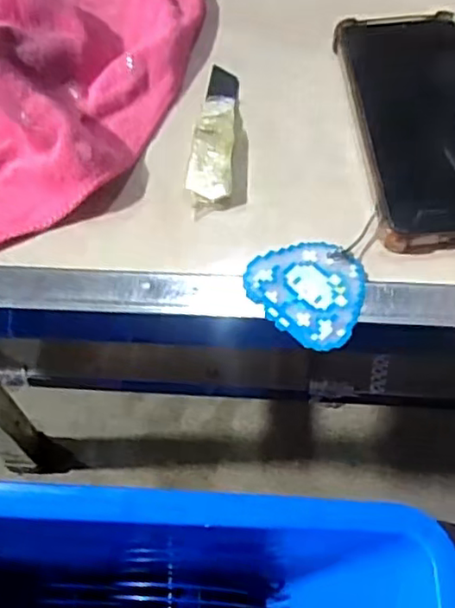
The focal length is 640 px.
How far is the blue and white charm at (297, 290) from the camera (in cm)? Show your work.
Edges: (243, 288), (366, 288)
Actual size ≈ 6.4 cm
Size in the image = 366 − 243 = 123 px
Depth = focal length × actual size ÷ size in the image = 640 × 6.4 ÷ 123 = 33.3 cm
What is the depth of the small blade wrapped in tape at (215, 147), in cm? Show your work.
Edges: (216, 65), (206, 210)
Actual size ≈ 8.5 cm
Size in the image = √((216 − 206)² + (210 − 65)²) = 145 px
Depth = focal length × actual size ÷ size in the image = 640 × 8.5 ÷ 145 = 37.5 cm
